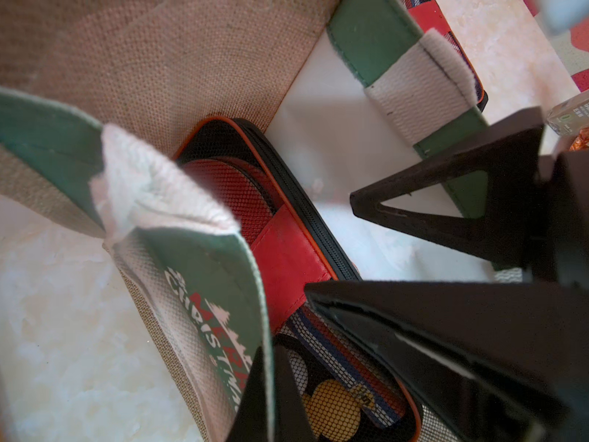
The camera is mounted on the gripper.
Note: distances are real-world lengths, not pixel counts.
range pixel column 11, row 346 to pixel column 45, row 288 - 5.4cm.
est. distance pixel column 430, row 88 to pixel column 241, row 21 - 9.8cm.
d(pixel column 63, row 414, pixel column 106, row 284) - 11.3cm.
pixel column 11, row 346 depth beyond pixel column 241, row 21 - 9.8cm.
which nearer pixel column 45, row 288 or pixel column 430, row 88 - Pixel column 430, row 88.
